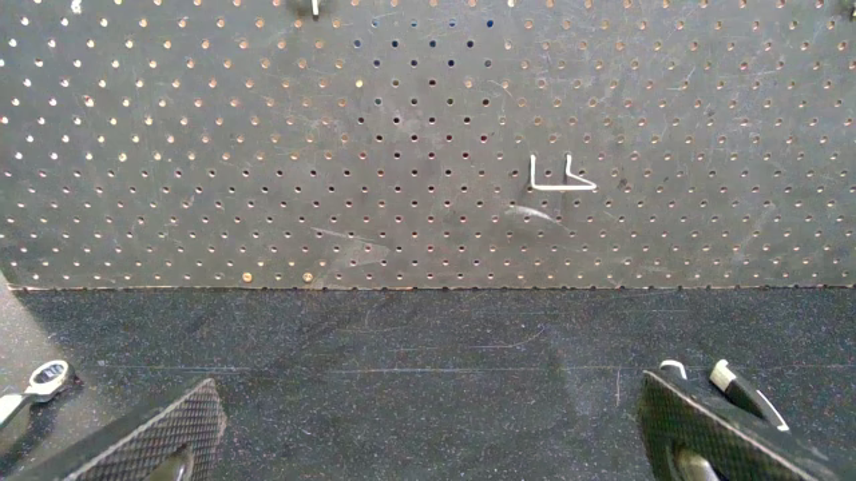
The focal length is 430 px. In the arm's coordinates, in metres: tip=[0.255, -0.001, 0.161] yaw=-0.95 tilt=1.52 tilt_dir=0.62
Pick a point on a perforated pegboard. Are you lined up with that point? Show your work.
Perforated pegboard: pixel (254, 146)
Spot straight below the gripper: below the image
Gap right in the image ≈ -0.137 m
Gap up in the image ≈ 0.240 m
Image right, in the arm's axes = (cos(yaw), sin(yaw)) = (cos(-0.95), sin(-0.95)) = (0.582, -0.813)
Image up, in the arm's axes = (-sin(yaw), cos(yaw)) = (0.813, 0.582)
Move = gap right × image right + gap up × image up = -0.137 × (0.582, -0.813) + 0.240 × (0.813, 0.582) = (0.115, 0.251) m
New position = tip + move = (0.255, -0.001) + (0.115, 0.251) = (0.370, 0.250) m
Length of the move = √(0.115² + 0.251²) = 0.276 m
Lined up (within 0.02 m)? 0.276 ≥ 0.02, so no
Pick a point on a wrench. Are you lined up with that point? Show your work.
Wrench: pixel (51, 378)
Spot straight below the gripper: below the image
Gap right in the image ≈ -0.243 m
Gap up in the image ≈ 0.118 m
Image right, in the arm's axes = (cos(yaw), sin(yaw)) = (cos(-0.95), sin(-0.95)) = (0.582, -0.813)
Image up, in the arm's axes = (-sin(yaw), cos(yaw)) = (0.813, 0.582)
Move = gap right × image right + gap up × image up = -0.243 × (0.582, -0.813) + 0.118 × (0.813, 0.582) = (-0.045, 0.266) m
New position = tip + move = (0.255, -0.001) + (-0.045, 0.266) = (0.210, 0.265) m
Length of the move = √((-0.045)² + 0.266²) = 0.270 m
Lined up (within 0.02 m)? 0.270 ≥ 0.02, so no
